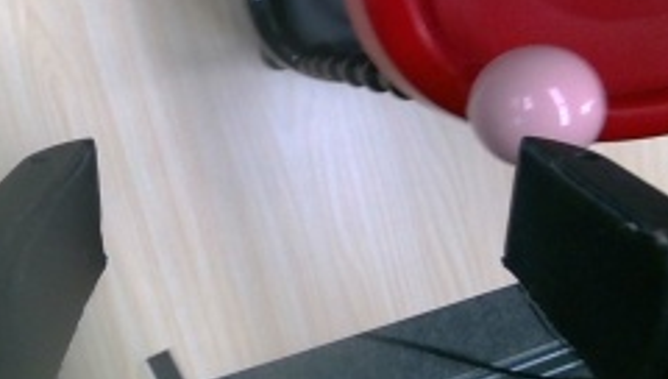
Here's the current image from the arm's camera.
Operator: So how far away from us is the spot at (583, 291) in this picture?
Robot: About 88 mm
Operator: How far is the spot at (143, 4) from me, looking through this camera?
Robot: About 435 mm
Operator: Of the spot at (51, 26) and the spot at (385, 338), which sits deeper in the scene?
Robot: The spot at (385, 338)
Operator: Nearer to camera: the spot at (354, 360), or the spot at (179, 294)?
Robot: The spot at (179, 294)
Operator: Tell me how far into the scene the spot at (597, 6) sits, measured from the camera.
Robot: About 176 mm
